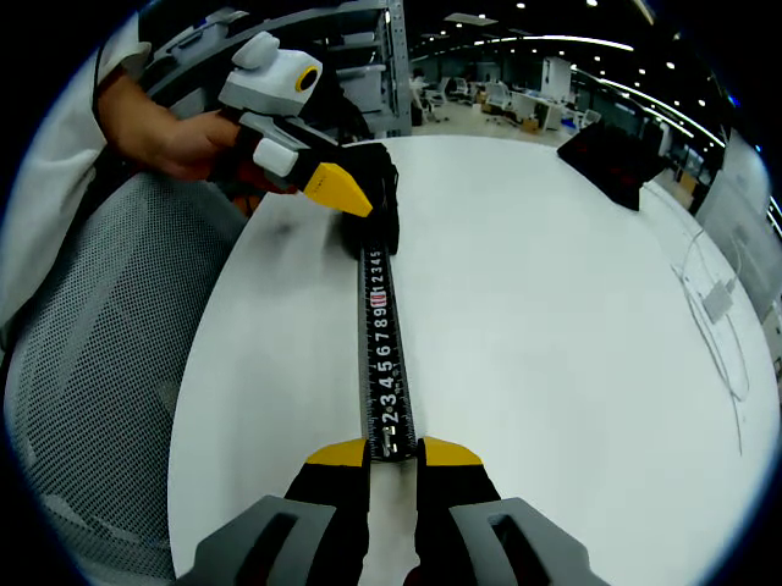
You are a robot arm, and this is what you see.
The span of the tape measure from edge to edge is 2.2 cm.
